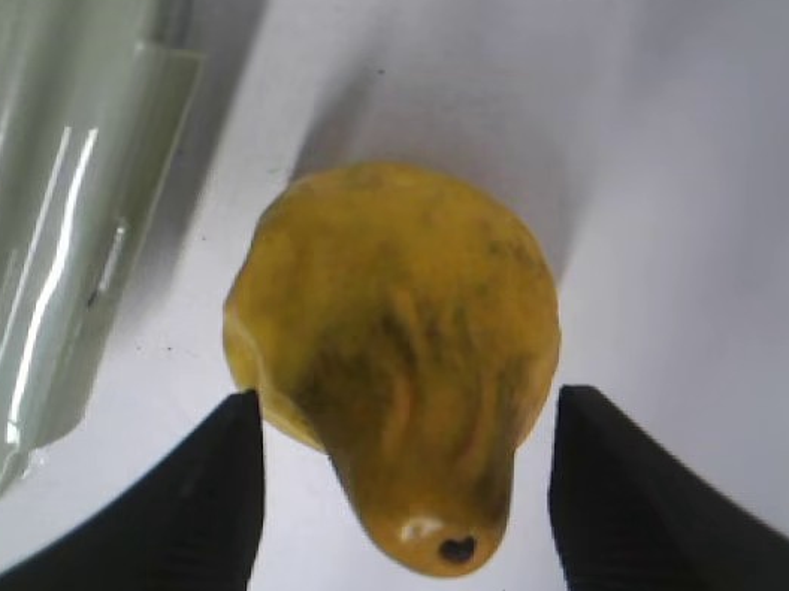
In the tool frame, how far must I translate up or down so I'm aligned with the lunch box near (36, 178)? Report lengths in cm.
up 3.8

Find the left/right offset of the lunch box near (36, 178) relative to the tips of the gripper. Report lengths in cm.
left 6.2

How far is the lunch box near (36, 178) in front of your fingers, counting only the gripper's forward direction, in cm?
2.4

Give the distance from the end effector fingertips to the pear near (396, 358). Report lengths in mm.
14

